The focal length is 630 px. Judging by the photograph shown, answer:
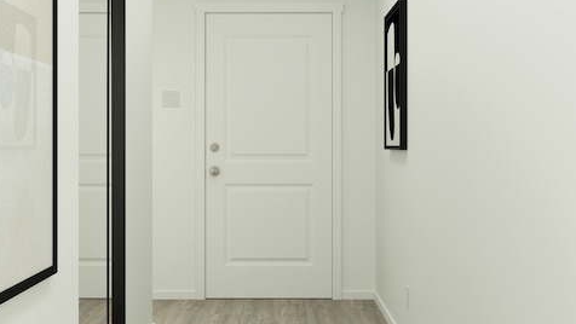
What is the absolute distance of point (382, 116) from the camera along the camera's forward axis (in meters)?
4.22

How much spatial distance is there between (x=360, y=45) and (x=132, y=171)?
210 centimetres

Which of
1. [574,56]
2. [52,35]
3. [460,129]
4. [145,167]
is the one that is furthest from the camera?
[145,167]

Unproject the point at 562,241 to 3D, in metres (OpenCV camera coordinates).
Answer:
(0.66, 0.19, 1.51)

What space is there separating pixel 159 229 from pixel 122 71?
1881 millimetres

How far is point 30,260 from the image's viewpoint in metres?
1.69

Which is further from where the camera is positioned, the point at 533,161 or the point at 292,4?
the point at 292,4

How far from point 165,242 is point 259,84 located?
1.33 metres

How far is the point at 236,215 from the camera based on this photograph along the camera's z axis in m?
4.56

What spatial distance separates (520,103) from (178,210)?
318cm

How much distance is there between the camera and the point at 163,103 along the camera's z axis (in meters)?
4.50

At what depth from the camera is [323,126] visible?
14.9 feet

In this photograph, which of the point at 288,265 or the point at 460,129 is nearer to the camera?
the point at 460,129

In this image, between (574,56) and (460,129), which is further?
(460,129)

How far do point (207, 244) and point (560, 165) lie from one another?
10.9 feet

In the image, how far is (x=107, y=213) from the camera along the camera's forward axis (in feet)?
8.87

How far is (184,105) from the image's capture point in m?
4.51

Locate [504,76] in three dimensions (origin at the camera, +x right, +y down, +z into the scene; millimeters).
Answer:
(650, -257, 1885)

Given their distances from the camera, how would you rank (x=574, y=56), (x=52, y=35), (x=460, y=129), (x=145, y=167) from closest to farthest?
1. (x=574, y=56)
2. (x=52, y=35)
3. (x=460, y=129)
4. (x=145, y=167)

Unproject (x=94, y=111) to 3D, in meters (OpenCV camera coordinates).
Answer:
(-0.77, -0.20, 2.48)

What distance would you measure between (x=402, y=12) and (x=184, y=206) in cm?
213

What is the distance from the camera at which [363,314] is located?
163 inches

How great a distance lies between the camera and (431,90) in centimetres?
281
